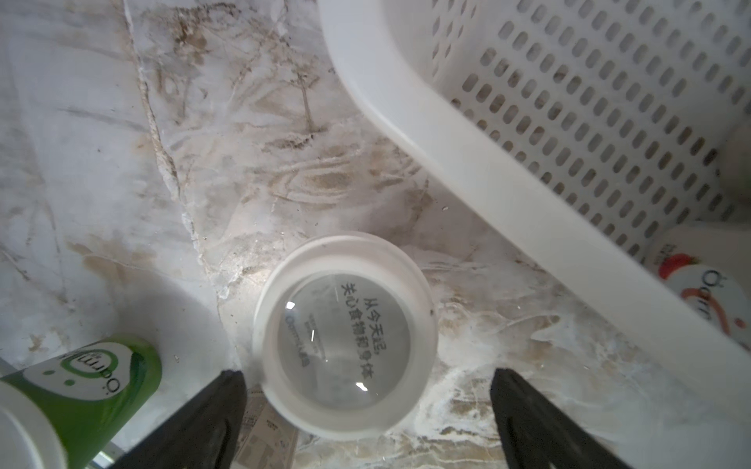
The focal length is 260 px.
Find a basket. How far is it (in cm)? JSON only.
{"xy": [488, 183], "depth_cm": 5.9}
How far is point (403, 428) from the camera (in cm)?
18.0
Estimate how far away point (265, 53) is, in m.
0.158
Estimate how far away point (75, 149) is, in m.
0.168
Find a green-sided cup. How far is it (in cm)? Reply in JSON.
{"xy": [85, 385], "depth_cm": 13.5}
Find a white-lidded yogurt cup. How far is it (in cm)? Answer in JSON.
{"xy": [345, 336], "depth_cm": 10.4}
